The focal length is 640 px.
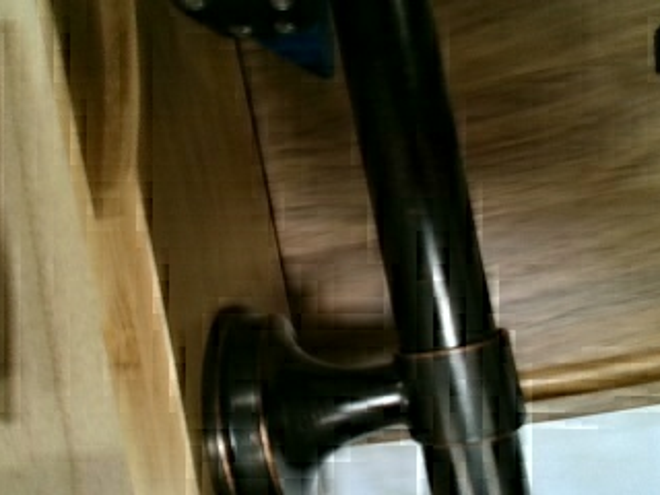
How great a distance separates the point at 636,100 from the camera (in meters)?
0.19

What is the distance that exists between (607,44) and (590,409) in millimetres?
114

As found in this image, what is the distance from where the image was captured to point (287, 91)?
210 millimetres

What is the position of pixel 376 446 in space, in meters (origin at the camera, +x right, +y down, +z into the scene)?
(0.016, 0.069, 0.222)

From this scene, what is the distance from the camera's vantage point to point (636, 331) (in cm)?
19.3

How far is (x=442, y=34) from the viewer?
0.20 meters

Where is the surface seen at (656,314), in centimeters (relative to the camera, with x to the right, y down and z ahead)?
(10.1, 2.1, 19.2)

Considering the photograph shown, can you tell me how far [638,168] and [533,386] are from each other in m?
0.07

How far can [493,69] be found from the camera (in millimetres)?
197

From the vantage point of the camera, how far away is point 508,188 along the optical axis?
0.20 metres

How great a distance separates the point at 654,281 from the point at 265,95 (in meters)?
0.14

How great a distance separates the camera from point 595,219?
0.635ft

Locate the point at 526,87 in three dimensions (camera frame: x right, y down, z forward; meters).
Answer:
(0.062, -0.050, 0.196)

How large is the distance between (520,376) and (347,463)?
0.226 feet

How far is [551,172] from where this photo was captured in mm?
195

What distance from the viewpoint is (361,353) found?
0.21 meters

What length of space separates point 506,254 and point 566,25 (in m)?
0.07

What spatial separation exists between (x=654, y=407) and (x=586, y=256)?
5.8 centimetres
